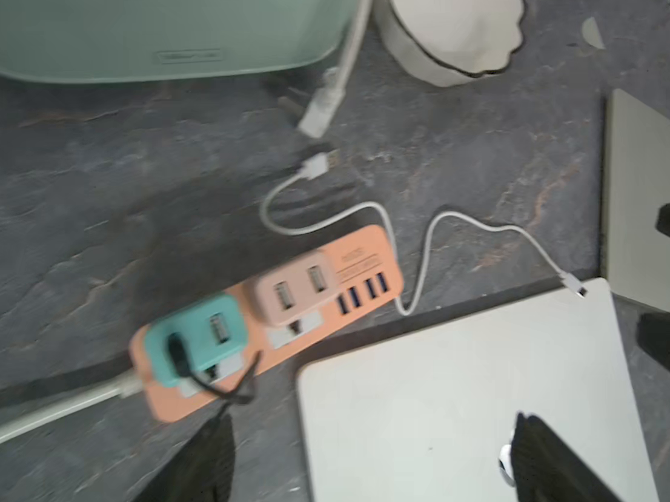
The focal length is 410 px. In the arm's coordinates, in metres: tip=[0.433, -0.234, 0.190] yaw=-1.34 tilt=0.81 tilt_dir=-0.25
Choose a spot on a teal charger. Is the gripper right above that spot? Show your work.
Teal charger: pixel (207, 325)
Going straight down, the gripper lands at: (252, 360)
Error right in the image ≈ -0.028 m
Error up in the image ≈ 0.020 m
Image right, in the arm's axes = (cos(yaw), sin(yaw)) = (cos(-1.34), sin(-1.34)) = (0.229, -0.973)
Image up, in the arm's axes = (-sin(yaw), cos(yaw)) = (0.973, 0.229)
Move = error right × image right + error up × image up = -0.028 × (0.229, -0.973) + 0.020 × (0.973, 0.229) = (0.013, 0.032) m
Goal = tip + move = (0.433, -0.234) + (0.013, 0.032) = (0.446, -0.202) m
Distance to move = √(0.013² + 0.032²) = 0.035 m
Lined up (within 0.02 m)? 0.035 ≥ 0.02, so no
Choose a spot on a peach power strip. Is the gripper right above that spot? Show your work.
Peach power strip: pixel (360, 257)
Going straight down, the gripper lands at: (252, 360)
Error right in the image ≈ 0.066 m
Error up in the image ≈ 0.057 m
Image right, in the arm's axes = (cos(yaw), sin(yaw)) = (cos(-1.34), sin(-1.34)) = (0.229, -0.973)
Image up, in the arm's axes = (-sin(yaw), cos(yaw)) = (0.973, 0.229)
Move = error right × image right + error up × image up = 0.066 × (0.229, -0.973) + 0.057 × (0.973, 0.229) = (0.071, -0.051) m
Goal = tip + move = (0.433, -0.234) + (0.071, -0.051) = (0.504, -0.285) m
Distance to move = √(0.071² + (-0.051)²) = 0.087 m
Lined up (within 0.02 m)? 0.087 ≥ 0.02, so no
